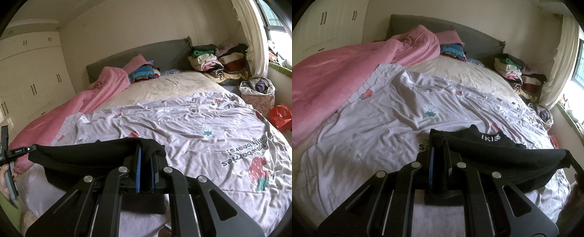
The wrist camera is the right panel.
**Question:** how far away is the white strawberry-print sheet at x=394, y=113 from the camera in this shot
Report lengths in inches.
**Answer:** roughly 14.1 in

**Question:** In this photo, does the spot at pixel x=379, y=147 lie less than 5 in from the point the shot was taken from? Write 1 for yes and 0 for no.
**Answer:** 0

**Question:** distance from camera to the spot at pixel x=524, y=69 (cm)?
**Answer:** roughly 131.2 cm

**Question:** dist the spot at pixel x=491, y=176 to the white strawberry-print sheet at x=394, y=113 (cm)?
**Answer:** roughly 35.1 cm

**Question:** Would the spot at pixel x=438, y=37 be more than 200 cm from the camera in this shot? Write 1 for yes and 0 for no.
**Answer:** 0

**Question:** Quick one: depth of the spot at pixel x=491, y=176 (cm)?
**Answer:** roughly 6.4 cm

